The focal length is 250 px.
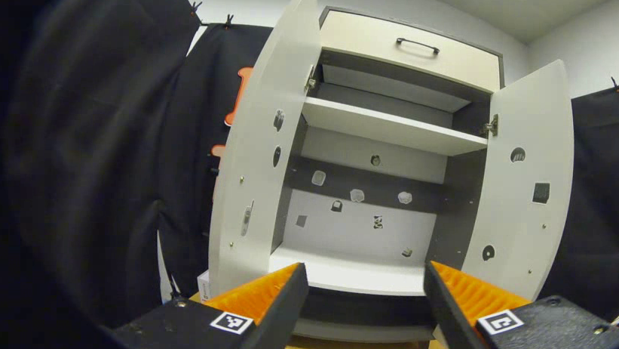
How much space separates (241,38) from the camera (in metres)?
0.394

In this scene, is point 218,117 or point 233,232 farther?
point 218,117

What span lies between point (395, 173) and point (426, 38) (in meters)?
0.197

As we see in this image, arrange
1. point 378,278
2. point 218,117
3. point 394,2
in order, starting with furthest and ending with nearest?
point 394,2 → point 218,117 → point 378,278

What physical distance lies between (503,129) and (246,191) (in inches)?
8.53

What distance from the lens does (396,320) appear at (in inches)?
9.62

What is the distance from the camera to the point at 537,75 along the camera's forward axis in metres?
0.111

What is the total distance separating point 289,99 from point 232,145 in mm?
76

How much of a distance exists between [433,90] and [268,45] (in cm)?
21.3

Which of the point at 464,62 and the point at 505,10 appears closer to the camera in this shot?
the point at 464,62

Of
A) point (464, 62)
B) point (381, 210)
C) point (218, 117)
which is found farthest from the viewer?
point (218, 117)

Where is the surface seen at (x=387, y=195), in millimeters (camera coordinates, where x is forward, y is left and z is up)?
(310, -103, -33)

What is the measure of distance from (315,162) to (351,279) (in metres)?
0.169

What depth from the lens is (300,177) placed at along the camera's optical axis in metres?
0.320

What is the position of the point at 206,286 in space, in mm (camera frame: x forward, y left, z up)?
(201, 109, -126)

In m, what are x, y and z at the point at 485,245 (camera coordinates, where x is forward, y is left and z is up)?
(0.160, -0.146, -0.076)

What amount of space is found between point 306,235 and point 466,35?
868 mm

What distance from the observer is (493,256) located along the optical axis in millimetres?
145

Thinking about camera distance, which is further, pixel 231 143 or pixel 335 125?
pixel 335 125

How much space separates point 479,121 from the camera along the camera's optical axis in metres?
0.210

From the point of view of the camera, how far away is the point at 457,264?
0.205 m

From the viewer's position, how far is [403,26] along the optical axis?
0.646 ft

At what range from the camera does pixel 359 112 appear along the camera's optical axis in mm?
205
